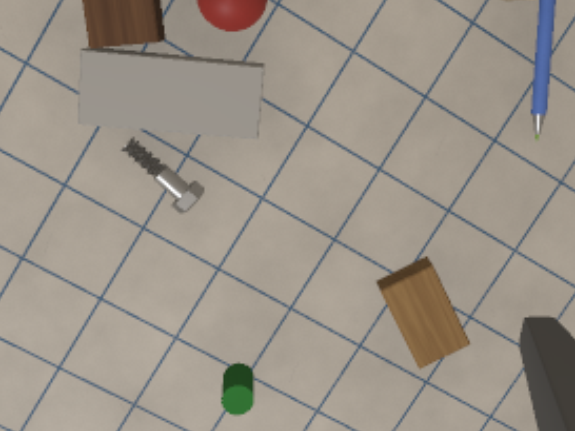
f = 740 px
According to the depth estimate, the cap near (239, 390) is 46.2cm from the camera.
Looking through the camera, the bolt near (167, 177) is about 43.9cm away.
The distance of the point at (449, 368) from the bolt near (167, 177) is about 22.7cm.
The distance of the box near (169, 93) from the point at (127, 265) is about 11.9cm.
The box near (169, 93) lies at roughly 41.2cm from the camera.
